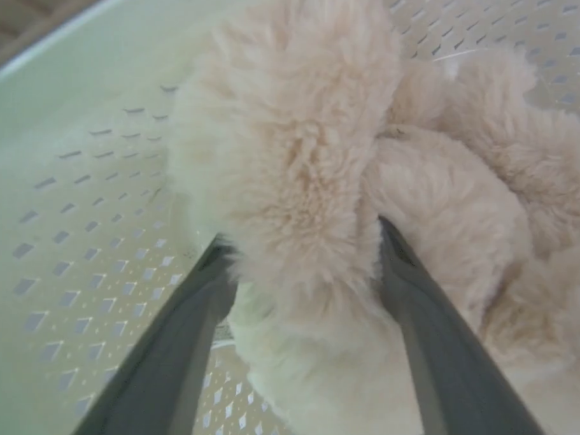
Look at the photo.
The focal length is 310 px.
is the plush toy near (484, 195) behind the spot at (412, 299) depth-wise yes
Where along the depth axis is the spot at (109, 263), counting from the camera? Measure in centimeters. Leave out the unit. 14.3
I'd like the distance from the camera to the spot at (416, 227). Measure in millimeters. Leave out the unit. 96
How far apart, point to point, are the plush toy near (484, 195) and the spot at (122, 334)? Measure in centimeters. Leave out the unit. 15.8
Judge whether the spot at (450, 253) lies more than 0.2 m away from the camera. no
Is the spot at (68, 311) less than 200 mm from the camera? yes
